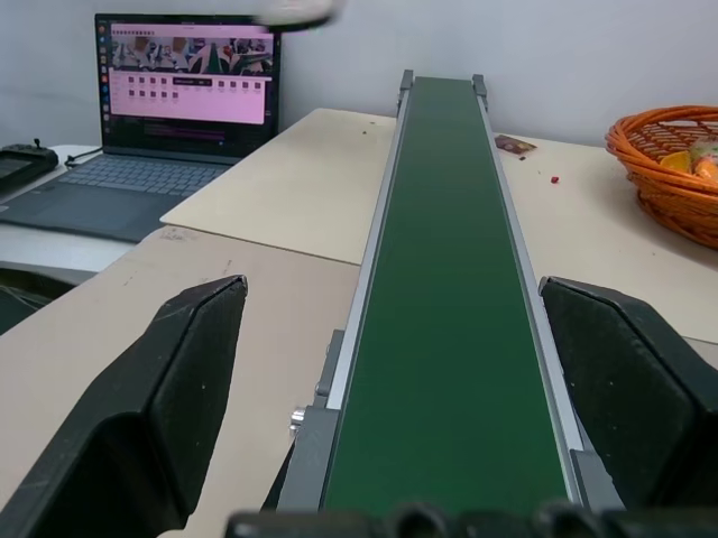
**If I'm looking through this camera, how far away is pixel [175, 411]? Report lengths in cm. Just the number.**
6.6

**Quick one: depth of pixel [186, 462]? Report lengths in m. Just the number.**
0.069

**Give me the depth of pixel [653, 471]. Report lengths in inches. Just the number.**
2.6

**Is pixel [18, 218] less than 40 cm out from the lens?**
Nope.

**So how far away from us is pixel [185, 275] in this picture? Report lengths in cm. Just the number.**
32.8

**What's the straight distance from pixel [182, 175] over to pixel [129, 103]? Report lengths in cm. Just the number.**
18.2

